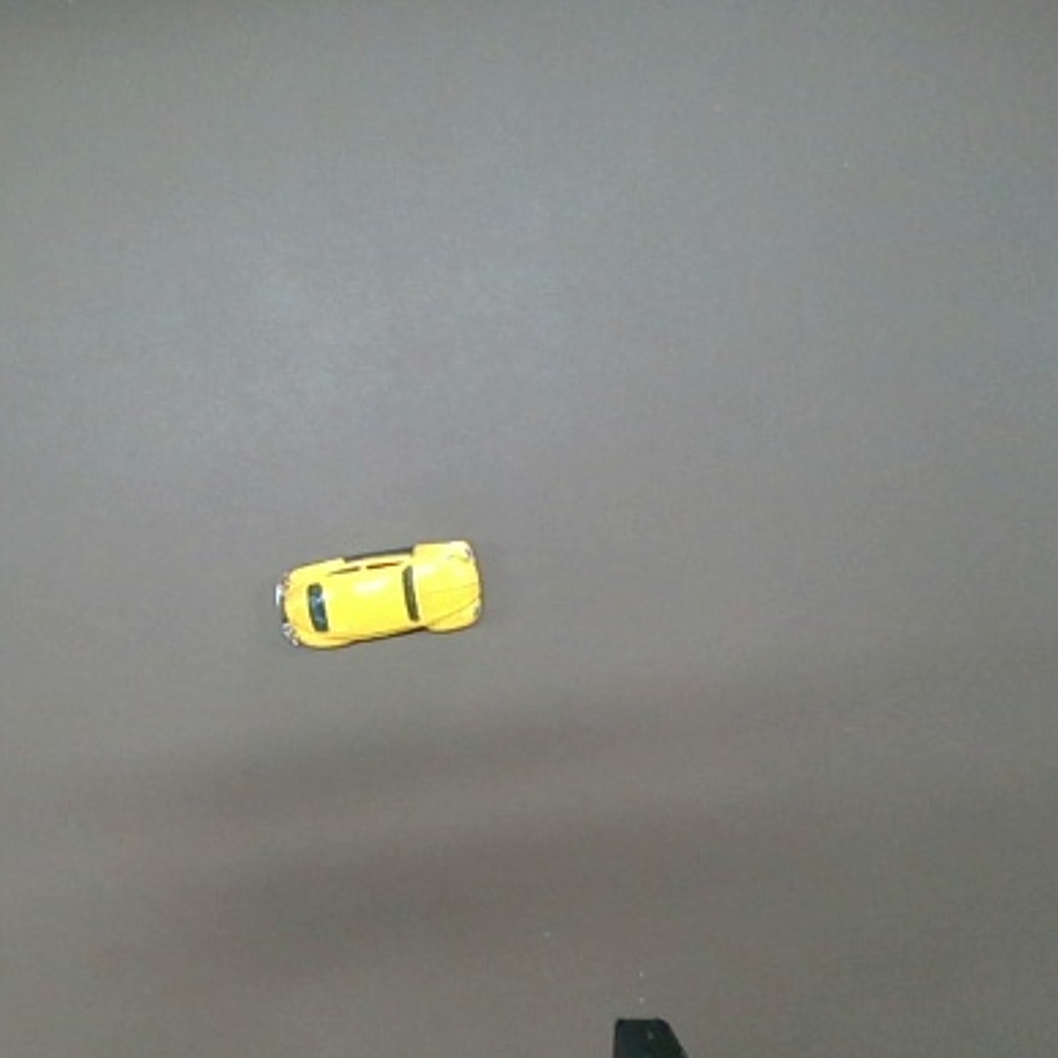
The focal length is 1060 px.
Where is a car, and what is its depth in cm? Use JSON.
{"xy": [422, 586], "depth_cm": 56.3}
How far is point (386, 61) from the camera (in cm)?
54.7
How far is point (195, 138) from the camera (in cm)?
55.3
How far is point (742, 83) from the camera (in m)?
0.546
